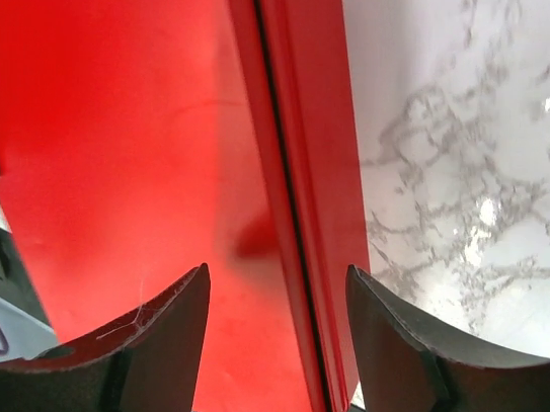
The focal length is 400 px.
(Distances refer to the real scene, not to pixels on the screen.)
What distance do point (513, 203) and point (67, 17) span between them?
19.7 centimetres

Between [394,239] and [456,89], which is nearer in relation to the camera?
[456,89]

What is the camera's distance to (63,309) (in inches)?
9.78

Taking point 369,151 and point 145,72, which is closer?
point 145,72

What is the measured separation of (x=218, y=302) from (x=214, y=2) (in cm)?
11.5

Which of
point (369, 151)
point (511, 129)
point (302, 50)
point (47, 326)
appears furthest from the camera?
point (47, 326)

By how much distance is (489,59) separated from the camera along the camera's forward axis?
0.15m

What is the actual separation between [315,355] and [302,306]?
1.05 inches

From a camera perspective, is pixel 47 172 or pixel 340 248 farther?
pixel 47 172

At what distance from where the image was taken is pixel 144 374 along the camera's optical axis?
3.09 inches

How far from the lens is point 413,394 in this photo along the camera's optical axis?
0.240 feet

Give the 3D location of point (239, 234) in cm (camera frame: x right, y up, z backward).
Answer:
(-1.3, -1.1, -14.9)

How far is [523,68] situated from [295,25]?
8.8cm

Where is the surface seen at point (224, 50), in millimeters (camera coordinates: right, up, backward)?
(-15, 48, -123)

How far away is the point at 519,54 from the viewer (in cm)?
14.8

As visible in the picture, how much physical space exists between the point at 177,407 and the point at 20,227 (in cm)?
18.8

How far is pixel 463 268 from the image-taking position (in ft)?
0.63

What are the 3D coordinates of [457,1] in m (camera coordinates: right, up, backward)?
(0.069, 0.077, -0.150)

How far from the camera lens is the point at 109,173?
0.577ft

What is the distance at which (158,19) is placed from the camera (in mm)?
132

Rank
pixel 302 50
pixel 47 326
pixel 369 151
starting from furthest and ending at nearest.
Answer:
pixel 47 326 → pixel 369 151 → pixel 302 50

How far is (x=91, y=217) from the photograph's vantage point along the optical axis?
19.6cm

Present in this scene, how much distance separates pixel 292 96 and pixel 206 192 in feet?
0.16
